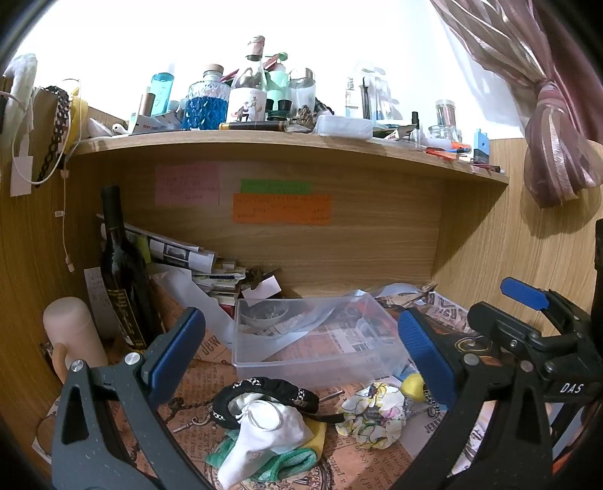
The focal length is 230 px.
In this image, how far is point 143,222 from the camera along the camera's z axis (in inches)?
16.59

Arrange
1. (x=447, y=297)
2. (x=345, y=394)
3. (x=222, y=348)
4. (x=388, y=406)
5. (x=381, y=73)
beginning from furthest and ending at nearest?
1. (x=447, y=297)
2. (x=381, y=73)
3. (x=222, y=348)
4. (x=345, y=394)
5. (x=388, y=406)

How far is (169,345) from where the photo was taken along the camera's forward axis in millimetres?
73

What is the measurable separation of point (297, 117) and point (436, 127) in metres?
0.316

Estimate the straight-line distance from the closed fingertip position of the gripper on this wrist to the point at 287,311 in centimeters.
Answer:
30.7

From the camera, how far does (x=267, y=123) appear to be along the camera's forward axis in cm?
23.0

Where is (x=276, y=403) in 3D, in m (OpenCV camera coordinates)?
(-0.024, 0.151, 0.180)

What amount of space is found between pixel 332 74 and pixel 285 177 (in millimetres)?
275

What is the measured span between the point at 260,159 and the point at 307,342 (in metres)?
0.353

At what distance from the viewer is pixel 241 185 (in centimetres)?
44.8

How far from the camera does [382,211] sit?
20.26 inches

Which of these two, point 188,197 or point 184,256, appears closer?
point 184,256

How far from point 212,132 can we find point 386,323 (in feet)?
1.259

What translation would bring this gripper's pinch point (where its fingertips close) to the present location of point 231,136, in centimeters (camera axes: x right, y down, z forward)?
(-7.6, -15.2, 9.6)

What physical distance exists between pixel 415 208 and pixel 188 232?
534mm

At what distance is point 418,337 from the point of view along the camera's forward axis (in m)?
0.086

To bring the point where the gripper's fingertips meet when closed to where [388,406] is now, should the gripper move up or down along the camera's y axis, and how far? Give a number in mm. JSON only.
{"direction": "down", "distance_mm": 155}

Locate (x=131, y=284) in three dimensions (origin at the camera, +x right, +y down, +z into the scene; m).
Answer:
(-0.224, 0.054, 0.241)

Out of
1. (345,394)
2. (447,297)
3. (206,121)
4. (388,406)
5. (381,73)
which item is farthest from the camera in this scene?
(447,297)

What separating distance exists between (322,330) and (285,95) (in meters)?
0.441

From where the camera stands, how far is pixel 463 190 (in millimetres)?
452

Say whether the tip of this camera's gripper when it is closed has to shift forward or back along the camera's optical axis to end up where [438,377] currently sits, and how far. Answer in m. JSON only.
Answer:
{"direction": "back", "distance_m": 0.066}

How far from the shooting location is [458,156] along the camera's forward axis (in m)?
0.287

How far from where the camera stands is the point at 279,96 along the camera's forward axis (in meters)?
0.342

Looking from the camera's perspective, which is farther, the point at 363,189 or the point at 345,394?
the point at 363,189

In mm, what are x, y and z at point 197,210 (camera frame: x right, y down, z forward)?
(-216, -67, 444)

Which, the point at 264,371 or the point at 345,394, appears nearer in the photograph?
the point at 264,371
